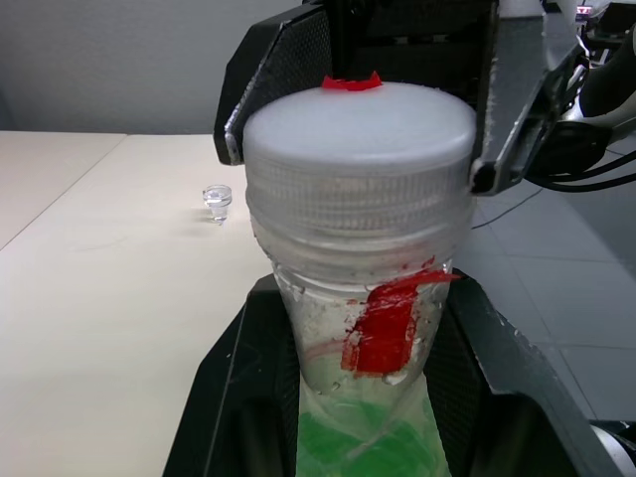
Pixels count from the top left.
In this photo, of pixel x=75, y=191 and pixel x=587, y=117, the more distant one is pixel x=75, y=191.
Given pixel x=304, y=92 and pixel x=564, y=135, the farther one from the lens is pixel x=564, y=135.
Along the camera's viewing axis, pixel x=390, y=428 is 8 centimetres out.
